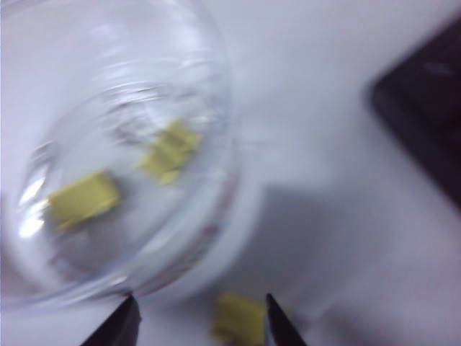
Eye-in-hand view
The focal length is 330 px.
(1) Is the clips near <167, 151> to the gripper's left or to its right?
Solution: Going by the photo, left.
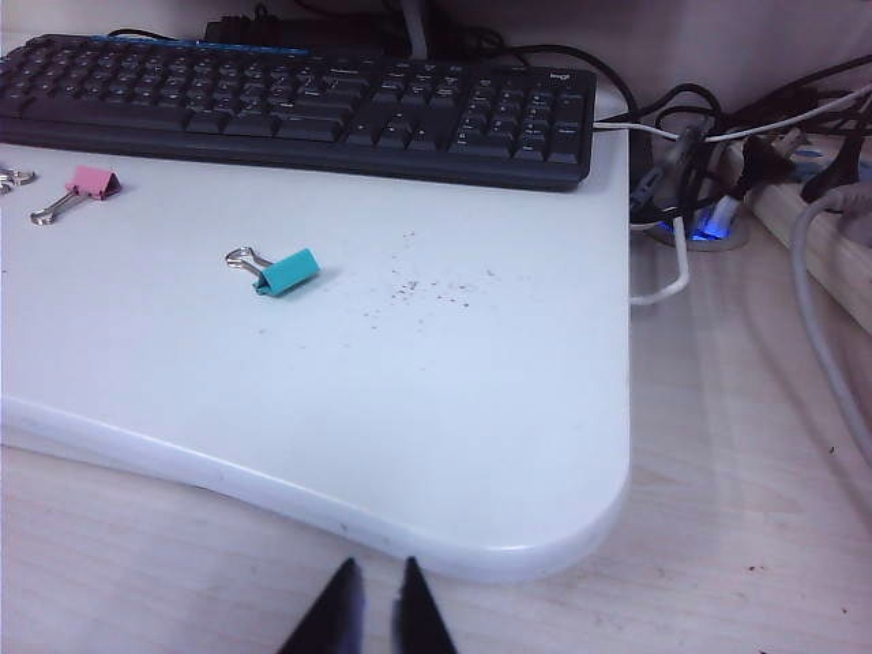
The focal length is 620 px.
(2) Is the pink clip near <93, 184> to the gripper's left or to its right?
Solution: Going by the photo, left.
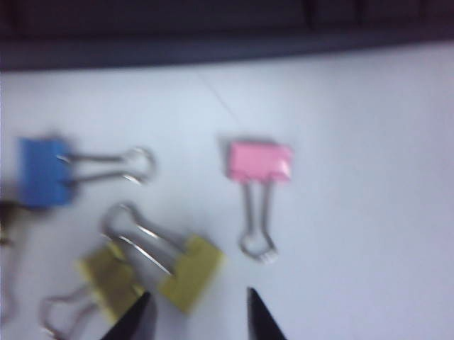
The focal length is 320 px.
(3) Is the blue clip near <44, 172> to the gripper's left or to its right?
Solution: Going by the photo, left.
